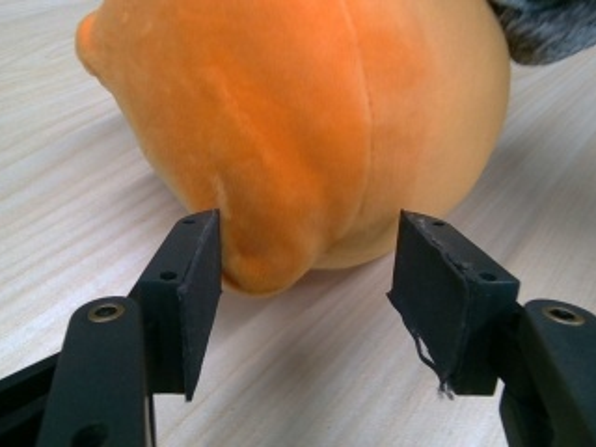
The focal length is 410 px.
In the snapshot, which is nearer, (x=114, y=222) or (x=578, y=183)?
(x=114, y=222)

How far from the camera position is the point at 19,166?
164 mm

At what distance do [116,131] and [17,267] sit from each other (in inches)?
3.08

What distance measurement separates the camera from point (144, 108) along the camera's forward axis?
4.47 inches

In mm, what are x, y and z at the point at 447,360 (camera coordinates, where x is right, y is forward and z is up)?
(29, 80, -26)

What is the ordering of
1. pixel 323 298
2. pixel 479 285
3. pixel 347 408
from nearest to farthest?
1. pixel 479 285
2. pixel 347 408
3. pixel 323 298

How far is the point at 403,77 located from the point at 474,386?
7.5 centimetres

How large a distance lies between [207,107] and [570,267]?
0.16 meters

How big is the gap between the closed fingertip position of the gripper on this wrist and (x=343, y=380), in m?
0.05

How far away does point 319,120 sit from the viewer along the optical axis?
0.10 metres

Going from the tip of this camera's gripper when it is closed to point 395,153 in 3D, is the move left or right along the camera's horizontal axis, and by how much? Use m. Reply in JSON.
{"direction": "right", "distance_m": 0.024}

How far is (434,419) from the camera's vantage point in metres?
0.12

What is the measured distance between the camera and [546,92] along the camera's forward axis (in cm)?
26.0

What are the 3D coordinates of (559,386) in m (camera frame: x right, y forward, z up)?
(0.034, 0.055, -0.021)

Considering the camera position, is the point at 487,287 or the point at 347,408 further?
the point at 347,408

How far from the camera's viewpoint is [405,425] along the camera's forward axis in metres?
0.12

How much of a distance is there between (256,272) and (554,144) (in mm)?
203

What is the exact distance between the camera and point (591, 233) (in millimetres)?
185

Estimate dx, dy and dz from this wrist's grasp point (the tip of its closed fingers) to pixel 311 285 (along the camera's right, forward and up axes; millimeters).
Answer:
(2, 36, -15)

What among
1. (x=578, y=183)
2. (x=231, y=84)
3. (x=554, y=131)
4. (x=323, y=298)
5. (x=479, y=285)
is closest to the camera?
(x=479, y=285)

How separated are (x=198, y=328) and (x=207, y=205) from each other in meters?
0.03

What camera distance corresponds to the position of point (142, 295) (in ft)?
0.22

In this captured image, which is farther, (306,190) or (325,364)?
(325,364)

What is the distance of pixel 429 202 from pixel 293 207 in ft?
0.14

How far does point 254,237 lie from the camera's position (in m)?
0.10

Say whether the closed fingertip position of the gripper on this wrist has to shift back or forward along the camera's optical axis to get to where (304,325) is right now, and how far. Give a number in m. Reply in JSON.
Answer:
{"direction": "forward", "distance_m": 0.025}

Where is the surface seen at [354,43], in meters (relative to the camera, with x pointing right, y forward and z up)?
(0.014, 0.101, 0.045)
